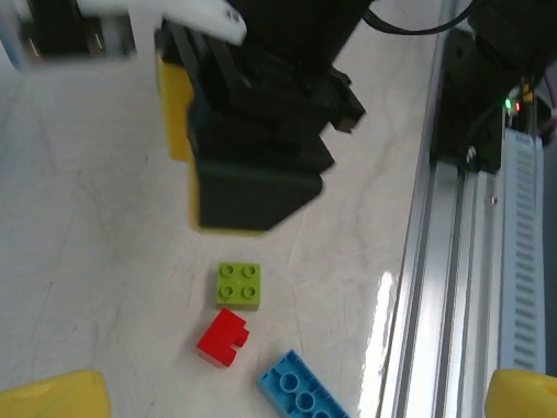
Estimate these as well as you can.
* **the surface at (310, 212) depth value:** 37.4cm
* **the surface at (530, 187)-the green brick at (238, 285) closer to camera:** the green brick at (238, 285)
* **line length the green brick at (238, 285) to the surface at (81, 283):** 11.5cm
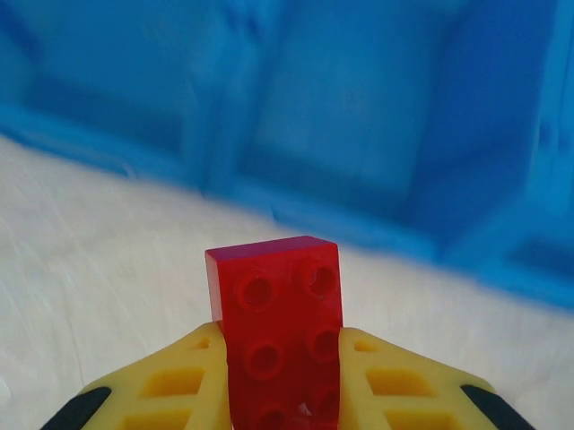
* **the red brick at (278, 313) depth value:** 8.1cm
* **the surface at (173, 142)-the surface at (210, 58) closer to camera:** the surface at (210, 58)
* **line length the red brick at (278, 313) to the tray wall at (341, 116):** 21.5cm
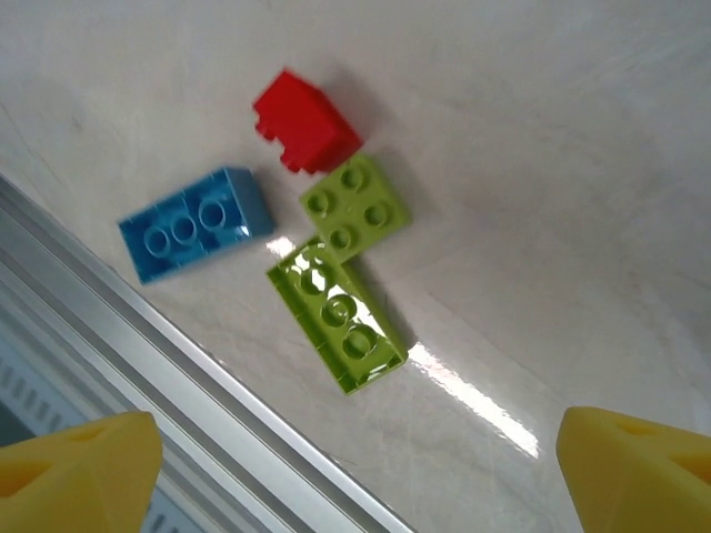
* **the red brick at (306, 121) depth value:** 15.5cm
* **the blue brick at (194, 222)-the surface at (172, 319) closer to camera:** the blue brick at (194, 222)
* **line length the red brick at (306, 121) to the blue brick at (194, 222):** 6.7cm
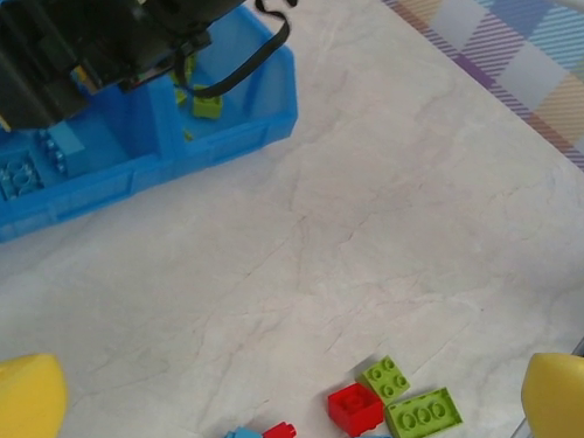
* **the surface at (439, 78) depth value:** 75.3cm
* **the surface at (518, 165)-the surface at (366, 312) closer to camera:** the surface at (366, 312)
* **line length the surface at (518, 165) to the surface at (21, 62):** 64.2cm
